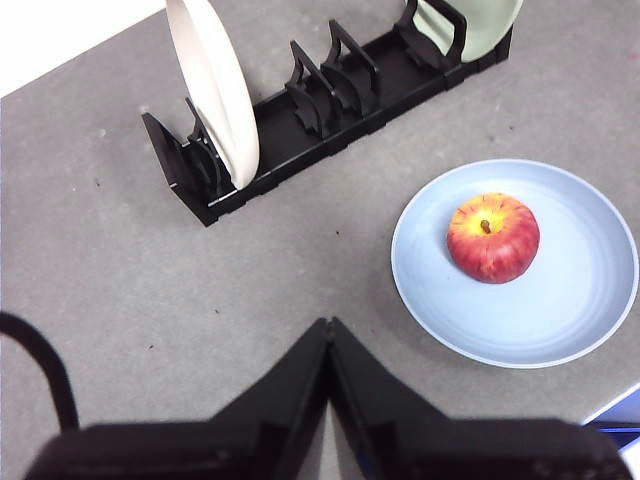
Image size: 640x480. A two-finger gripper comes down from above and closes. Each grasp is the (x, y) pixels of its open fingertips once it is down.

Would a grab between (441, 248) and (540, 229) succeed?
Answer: Yes

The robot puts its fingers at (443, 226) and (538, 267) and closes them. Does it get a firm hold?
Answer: Yes

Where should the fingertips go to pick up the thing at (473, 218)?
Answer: [[440, 234], [545, 250]]

